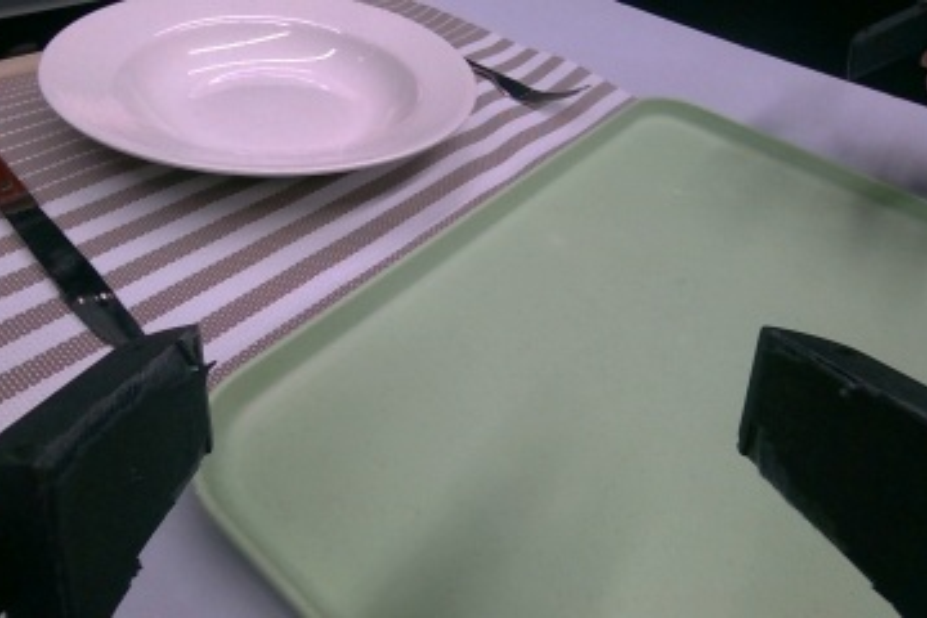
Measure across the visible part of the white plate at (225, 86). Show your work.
Real size ≈ 20.4 cm
Edges: (42, 87), (472, 87)
Size in pixels = 472 − 42 = 430 px
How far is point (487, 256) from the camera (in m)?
0.254
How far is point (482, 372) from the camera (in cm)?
20.9
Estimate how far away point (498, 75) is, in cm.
38.8
